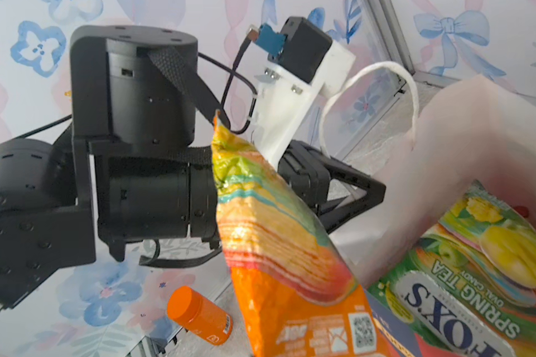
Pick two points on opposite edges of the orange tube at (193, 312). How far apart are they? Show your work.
Actual size ≈ 11.4 cm
Endpoints: (170, 297), (229, 335)
Apparent size = √((229 - 170)² + (335 - 297)²) = 70 px
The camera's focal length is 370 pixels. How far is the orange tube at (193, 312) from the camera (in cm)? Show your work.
Distance from the camera = focal length · actual size / apparent size = 370 · 11.4 / 70 = 60.3 cm
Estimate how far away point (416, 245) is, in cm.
33.7
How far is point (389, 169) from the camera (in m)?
0.316
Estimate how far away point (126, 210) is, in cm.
22.7
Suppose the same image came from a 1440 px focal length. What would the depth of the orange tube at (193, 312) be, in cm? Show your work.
Distance from the camera = focal length · actual size / apparent size = 1440 · 11.4 / 70 = 234.5 cm
